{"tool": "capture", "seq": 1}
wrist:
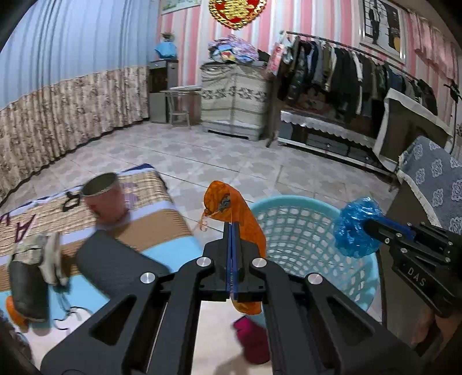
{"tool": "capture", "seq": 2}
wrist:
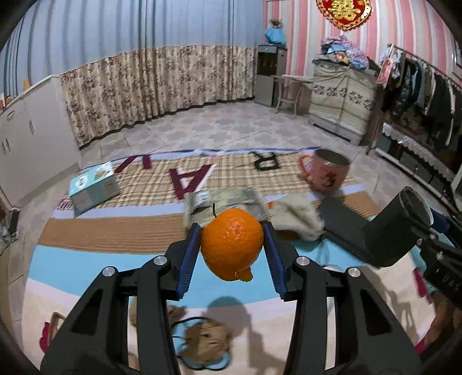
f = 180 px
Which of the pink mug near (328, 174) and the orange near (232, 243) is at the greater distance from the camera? the pink mug
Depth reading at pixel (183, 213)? 0.8 feet
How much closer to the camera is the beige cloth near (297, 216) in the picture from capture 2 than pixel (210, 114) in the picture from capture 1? 5.9 feet
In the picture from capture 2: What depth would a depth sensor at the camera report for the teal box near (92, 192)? 0.9 feet
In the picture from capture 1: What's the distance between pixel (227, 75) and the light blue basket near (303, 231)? 6.2 feet
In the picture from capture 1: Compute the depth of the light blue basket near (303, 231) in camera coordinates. 1.1 feet
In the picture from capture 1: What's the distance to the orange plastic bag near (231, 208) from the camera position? 0.5 feet
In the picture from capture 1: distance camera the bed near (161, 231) 0.8 feet
